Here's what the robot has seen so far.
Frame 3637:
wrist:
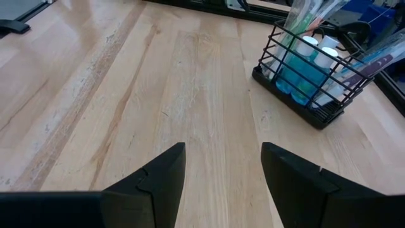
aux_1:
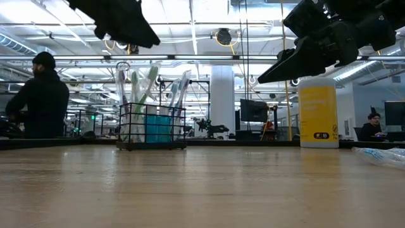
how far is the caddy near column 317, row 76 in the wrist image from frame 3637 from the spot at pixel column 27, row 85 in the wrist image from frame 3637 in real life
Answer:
The distance of the spot at pixel column 27, row 85 in the wrist image from frame 3637 from the caddy near column 317, row 76 in the wrist image from frame 3637 is about 40.5 cm.
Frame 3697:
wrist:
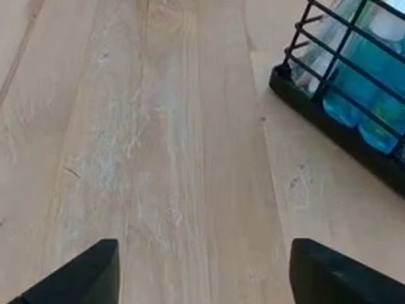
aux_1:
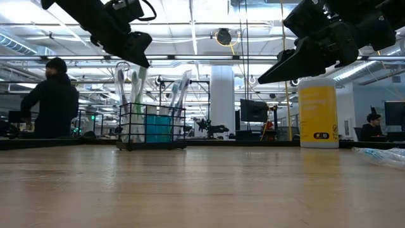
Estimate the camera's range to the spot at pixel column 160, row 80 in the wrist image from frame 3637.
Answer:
The depth of the spot at pixel column 160, row 80 in the wrist image from frame 3637 is 33.3 cm.
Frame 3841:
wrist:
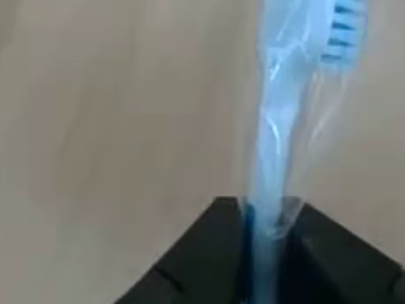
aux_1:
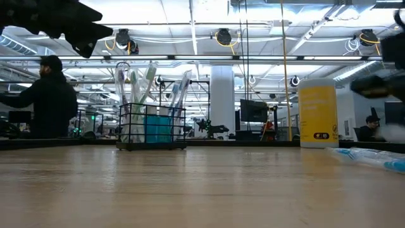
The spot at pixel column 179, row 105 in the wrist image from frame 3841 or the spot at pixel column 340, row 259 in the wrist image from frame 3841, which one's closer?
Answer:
Of the two, the spot at pixel column 340, row 259 in the wrist image from frame 3841 and the spot at pixel column 179, row 105 in the wrist image from frame 3841, the one nearest the camera is the spot at pixel column 340, row 259 in the wrist image from frame 3841.
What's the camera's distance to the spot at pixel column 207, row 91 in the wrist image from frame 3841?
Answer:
Relative to the camera, the spot at pixel column 207, row 91 in the wrist image from frame 3841 sits at a depth of 12.8 cm.
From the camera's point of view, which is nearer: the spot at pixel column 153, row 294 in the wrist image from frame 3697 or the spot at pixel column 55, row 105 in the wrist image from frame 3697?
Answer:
Of the spot at pixel column 153, row 294 in the wrist image from frame 3697 and the spot at pixel column 55, row 105 in the wrist image from frame 3697, the camera is closer to the spot at pixel column 153, row 294 in the wrist image from frame 3697.
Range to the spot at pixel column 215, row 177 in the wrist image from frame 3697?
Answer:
The spot at pixel column 215, row 177 in the wrist image from frame 3697 appears at a camera distance of 30.6 cm.
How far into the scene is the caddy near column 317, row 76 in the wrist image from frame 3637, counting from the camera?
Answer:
The scene depth at the caddy near column 317, row 76 in the wrist image from frame 3637 is 29.1 cm.
